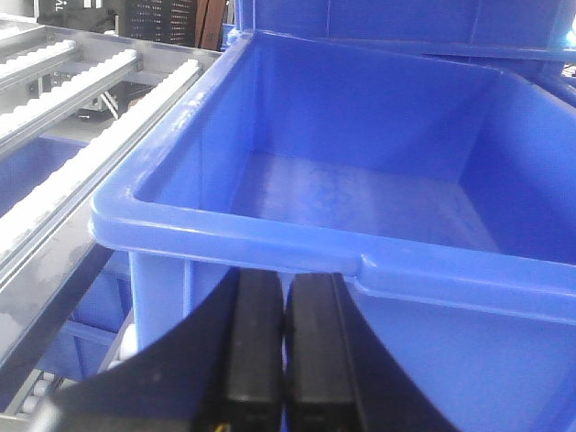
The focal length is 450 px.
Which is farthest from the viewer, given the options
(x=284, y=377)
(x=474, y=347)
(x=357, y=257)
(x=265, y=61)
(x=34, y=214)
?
(x=265, y=61)

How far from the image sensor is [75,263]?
0.39 m

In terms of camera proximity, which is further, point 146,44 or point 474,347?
point 146,44

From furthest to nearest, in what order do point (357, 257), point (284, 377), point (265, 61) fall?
point (265, 61), point (357, 257), point (284, 377)

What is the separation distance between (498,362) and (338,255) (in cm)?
9.7

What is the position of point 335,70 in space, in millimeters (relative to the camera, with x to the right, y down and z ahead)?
(63, -193, 587)

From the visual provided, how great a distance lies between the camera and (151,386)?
0.213 ft

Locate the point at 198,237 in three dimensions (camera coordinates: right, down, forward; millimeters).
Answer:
(-37, 9, 185)

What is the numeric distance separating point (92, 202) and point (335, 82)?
46.6 centimetres

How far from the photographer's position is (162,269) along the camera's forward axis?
0.670 ft

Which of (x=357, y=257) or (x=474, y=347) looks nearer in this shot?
(x=357, y=257)

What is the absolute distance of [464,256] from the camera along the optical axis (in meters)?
0.19

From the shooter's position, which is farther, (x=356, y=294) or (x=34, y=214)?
(x=34, y=214)

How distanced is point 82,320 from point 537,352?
2.773 ft

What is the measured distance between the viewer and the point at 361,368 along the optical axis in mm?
80

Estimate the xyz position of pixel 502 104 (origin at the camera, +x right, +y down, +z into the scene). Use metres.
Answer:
(0.266, -0.139, 0.565)

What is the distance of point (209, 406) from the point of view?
6.5 cm

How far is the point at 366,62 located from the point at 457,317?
45.3 centimetres

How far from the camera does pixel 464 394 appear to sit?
227mm

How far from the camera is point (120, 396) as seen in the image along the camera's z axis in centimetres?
6.2

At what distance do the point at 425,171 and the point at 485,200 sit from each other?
0.358ft

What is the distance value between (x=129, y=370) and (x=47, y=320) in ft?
1.05

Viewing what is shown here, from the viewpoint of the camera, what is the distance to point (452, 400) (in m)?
0.23
